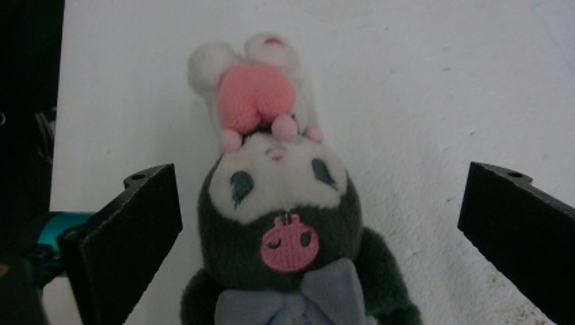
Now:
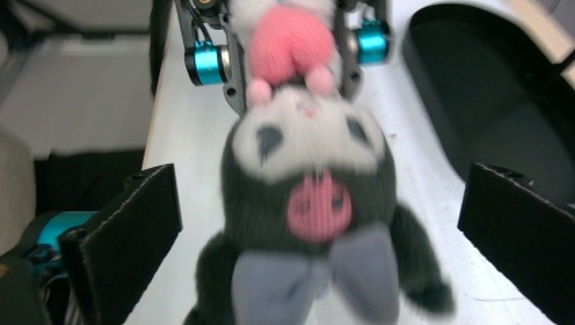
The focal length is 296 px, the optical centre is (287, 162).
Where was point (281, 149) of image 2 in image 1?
moved
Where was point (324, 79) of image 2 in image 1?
moved
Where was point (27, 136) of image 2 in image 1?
out of view
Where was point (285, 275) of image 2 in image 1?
moved
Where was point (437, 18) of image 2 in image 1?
out of view
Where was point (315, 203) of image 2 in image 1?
moved
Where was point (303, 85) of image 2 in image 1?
moved
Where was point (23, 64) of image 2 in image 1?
out of view
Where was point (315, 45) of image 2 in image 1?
moved
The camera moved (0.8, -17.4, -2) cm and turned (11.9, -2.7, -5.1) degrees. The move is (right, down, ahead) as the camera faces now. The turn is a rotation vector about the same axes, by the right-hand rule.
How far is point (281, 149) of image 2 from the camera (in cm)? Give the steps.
Match in image 1: it moved, so can't triangulate
Depth by eye ≈ 6.9 cm
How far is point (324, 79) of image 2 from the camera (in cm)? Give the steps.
Match in image 1: it moved, so can't triangulate
Depth by eye ≈ 7.9 cm
